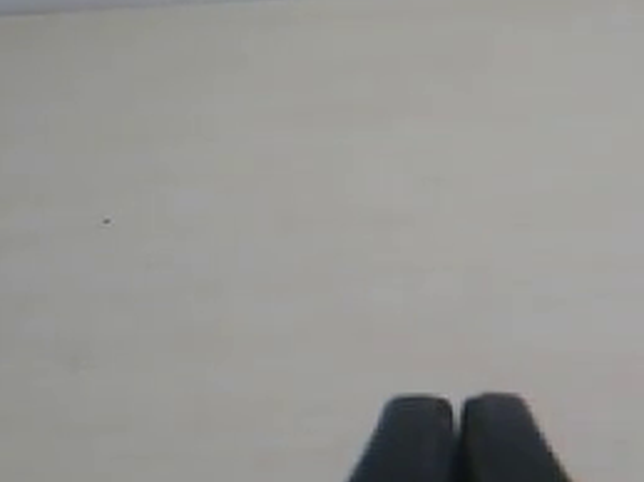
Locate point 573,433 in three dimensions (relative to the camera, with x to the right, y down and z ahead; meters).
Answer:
(0.078, 0.060, 0.380)

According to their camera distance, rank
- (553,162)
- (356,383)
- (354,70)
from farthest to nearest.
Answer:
(354,70), (553,162), (356,383)

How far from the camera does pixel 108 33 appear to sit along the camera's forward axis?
65.6cm

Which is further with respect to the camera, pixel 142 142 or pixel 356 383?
pixel 142 142

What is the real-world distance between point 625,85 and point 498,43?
76 millimetres

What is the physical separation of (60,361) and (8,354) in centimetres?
2.0

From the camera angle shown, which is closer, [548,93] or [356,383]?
[356,383]

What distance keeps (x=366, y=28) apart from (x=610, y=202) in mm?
202

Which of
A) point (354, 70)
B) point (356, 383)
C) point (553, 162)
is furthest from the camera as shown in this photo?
point (354, 70)

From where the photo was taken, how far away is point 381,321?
1.425 ft

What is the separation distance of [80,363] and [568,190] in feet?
0.65

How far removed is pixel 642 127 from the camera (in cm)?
52.1

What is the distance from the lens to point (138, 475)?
0.39 meters

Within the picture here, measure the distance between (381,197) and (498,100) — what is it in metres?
0.09

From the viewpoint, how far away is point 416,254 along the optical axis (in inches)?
18.29

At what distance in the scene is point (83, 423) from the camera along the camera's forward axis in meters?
0.41

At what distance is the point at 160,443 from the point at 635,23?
339 mm

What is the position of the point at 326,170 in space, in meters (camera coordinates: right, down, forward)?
(0.002, -0.030, 0.521)

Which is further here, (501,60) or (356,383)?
(501,60)

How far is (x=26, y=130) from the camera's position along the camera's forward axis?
1.893 ft

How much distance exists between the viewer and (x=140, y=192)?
0.52 meters

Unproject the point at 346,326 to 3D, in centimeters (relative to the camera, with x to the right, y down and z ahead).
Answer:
(0.9, 3.0, 43.5)

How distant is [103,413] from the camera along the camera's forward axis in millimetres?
414
